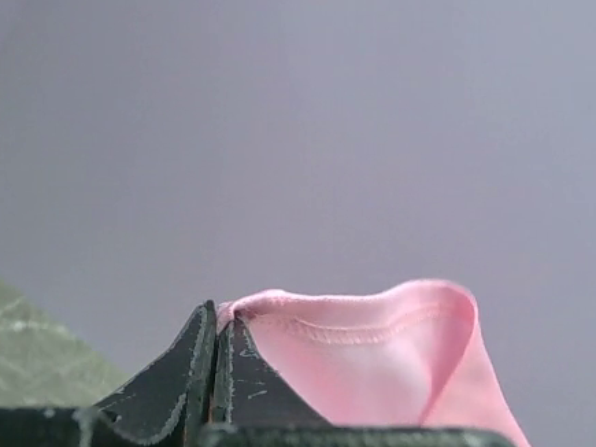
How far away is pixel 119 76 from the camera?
0.551 meters

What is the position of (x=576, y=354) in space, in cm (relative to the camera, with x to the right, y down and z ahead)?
(32.1, 15.3, 64.4)

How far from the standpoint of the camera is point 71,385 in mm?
627

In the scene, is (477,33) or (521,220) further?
(521,220)

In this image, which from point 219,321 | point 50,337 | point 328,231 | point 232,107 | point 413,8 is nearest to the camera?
point 219,321

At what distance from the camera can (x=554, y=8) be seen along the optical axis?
1.654 feet

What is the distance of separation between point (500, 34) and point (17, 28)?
0.474m

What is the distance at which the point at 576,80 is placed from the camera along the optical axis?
0.527 metres

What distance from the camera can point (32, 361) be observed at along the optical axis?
24.00 inches

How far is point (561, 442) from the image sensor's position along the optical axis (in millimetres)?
699

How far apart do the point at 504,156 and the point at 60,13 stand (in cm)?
46.8

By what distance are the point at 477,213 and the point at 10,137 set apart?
1.716 ft

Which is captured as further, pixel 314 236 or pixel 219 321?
pixel 314 236

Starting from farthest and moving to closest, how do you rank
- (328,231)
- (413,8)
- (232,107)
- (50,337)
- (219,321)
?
(50,337)
(328,231)
(232,107)
(413,8)
(219,321)

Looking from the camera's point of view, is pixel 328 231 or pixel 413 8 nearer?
pixel 413 8

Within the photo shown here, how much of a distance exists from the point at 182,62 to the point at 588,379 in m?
0.587

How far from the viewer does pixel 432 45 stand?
52.2 cm

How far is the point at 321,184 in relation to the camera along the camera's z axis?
584 mm

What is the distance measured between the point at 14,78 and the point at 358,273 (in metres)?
0.437

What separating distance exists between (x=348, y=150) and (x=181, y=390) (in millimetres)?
497

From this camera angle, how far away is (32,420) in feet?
0.103

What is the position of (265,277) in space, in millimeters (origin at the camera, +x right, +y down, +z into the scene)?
(-40, 65, 635)

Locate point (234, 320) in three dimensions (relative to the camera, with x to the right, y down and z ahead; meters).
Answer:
(-0.016, 0.024, 0.131)
